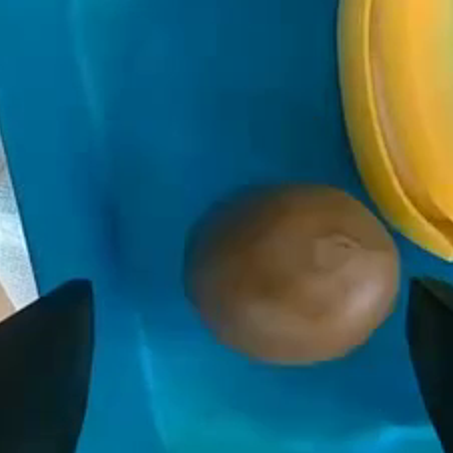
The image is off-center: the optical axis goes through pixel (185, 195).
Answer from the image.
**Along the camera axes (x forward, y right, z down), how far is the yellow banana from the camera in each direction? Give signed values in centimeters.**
(16.6, 5.9, -3.1)

